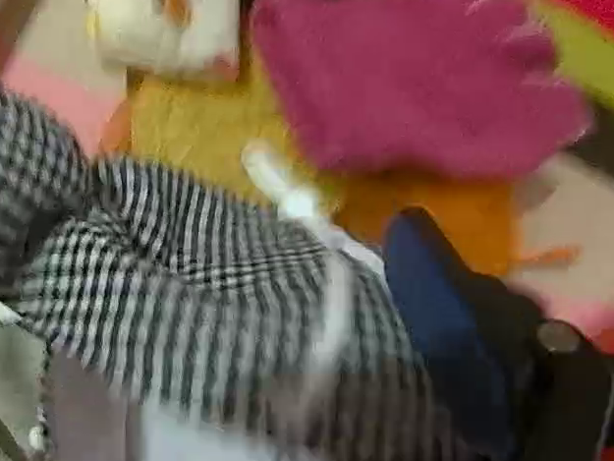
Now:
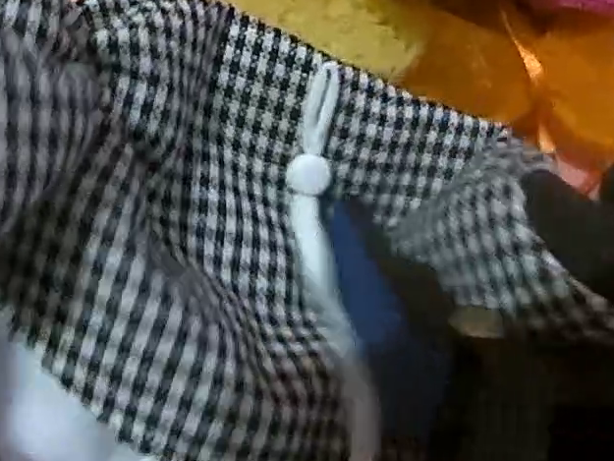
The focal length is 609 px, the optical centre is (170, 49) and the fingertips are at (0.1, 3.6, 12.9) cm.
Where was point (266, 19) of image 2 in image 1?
[228, 175]
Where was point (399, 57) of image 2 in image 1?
[327, 206]
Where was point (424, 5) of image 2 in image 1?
[343, 175]
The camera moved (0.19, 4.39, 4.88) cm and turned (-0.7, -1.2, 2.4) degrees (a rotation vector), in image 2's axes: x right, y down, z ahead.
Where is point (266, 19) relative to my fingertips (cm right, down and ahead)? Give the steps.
Match in image 1: (228, 175)
Lens distortion: small
With the camera's turn undone = (228, 175) rotated by (0.7, 1.2, -2.4) degrees = (246, 165)
Disparity in y = 165 - 19 = 146 px
Pixels from centre = 165 - 49 = 116 px
Depth = (focal length * move down - pixels from centre * move ahead) / disparity = (609 * 4.39 - 116 * 4.88) / 146 = (2673.51 - 566.08) / 146 = 2107.43 / 146 = 14.4 cm
Right of the camera = (x - centre x) * depth / focal length = (266 - 170) * 14.4 / 609 = 2.3 cm
Down from the camera = (y - centre y) * depth / focal length = (19 - 49) * 14.4 / 609 = -0.7 cm
Offset = (right, down, depth) - fingertips = (2.3, -0.7, 14.4) - (0.1, 3.6, 12.9) = (2.2, -4.3, 1.5) cm
Between the fingers? no
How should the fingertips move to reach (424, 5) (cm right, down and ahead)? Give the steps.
Match in image 1: (343, 175)
Lens distortion: large, but it mostly cancels out here
With the camera's turn undone = (343, 175) rotated by (0.7, 1.2, -2.4) degrees = (361, 160)
Disparity in y = 160 - 5 = 155 px
Pixels from centre = 160 - 49 = 111 px
Depth = (focal length * move down - pixels from centre * move ahead) / disparity = (609 * 4.39 - 111 * 4.88) / 155 = (2673.51 - 541.68) / 155 = 2131.83 / 155 = 13.8 cm
Right of the camera ≈ 6.1 cm
Down from the camera ≈ -1.0 cm
Offset = (right, down, depth) - fingertips = (6.1, -1.0, 13.8) - (0.1, 3.6, 12.9) = (6.0, -4.6, 0.9) cm
Between the fingers? no
